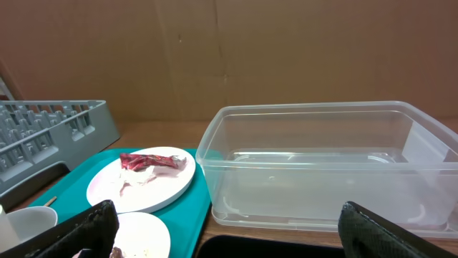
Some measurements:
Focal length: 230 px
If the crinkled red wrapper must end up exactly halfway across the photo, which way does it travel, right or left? right
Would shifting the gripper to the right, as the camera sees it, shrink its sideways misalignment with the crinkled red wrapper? no
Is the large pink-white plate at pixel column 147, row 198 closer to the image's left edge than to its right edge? yes
